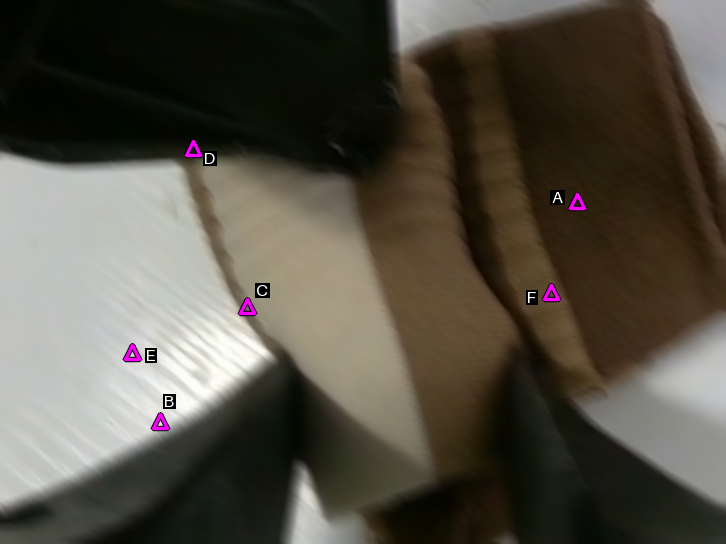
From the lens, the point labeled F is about 14.3 cm away.
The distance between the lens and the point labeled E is 18.1 cm.
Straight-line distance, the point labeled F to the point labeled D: 6.8 cm.
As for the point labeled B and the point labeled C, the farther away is the point labeled B.
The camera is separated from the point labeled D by 11.4 cm.
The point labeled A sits 14.6 cm from the camera.
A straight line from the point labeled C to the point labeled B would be 4.6 cm long.
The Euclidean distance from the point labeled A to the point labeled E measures 10.2 cm.
